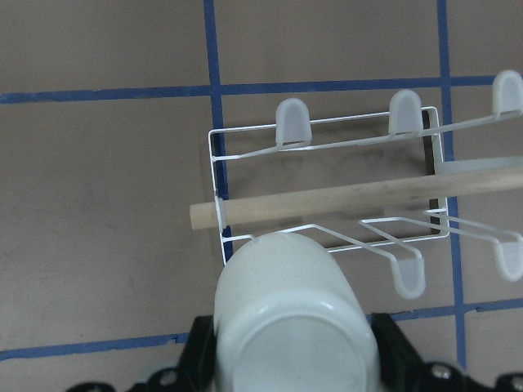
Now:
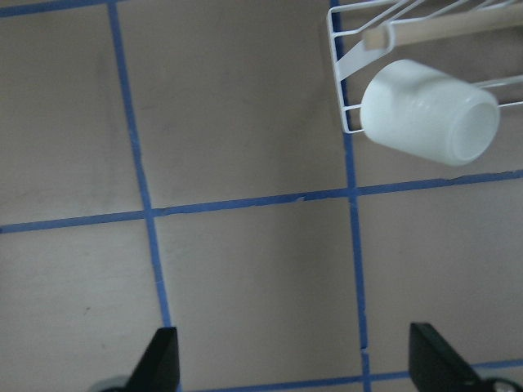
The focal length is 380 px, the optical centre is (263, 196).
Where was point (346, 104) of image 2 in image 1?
[225, 234]
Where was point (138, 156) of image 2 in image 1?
out of view
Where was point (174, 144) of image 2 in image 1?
[17, 272]
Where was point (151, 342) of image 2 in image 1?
on the gripper
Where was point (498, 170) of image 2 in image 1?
[397, 310]
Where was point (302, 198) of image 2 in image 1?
[174, 341]
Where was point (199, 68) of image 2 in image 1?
[55, 185]
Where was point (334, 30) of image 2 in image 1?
[214, 154]
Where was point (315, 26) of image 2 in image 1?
[195, 147]
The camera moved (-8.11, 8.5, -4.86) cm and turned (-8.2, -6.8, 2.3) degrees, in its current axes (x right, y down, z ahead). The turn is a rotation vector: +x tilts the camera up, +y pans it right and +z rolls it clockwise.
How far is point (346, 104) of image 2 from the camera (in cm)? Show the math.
Same point in image 1: (225, 234)
Lens distortion: small
Corrected for the turn = (225, 234) rotated by (8.2, 6.8, -2.3) degrees = (271, 180)
Disparity in y = 180 − 104 = 76 px
Pixels from centre = 180 − 196 = -16 px
Depth = (focal length × move down − pixels from centre × move ahead) ÷ disparity = (380 × 8.5 − (-16) × (-4.86)) ÷ 76 = (3230 − 77.76) ÷ 76 = 3152.24 ÷ 76 = 41.5 cm
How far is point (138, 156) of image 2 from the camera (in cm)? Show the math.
Same point in image 1: out of view, so can't triangulate
Estimated depth ≈ 43.2 cm
